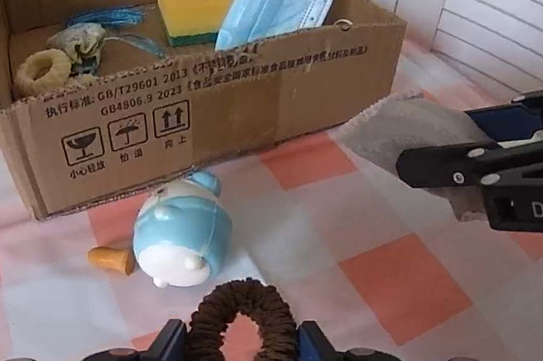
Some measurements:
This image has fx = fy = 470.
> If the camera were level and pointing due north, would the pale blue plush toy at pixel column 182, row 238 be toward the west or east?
west
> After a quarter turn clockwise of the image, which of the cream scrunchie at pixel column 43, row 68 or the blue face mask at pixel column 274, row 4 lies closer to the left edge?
the cream scrunchie
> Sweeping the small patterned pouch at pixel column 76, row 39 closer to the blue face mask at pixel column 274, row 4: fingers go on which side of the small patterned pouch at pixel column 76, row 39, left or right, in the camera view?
left
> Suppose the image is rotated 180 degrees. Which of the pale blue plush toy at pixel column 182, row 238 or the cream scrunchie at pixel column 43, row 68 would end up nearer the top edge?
the pale blue plush toy
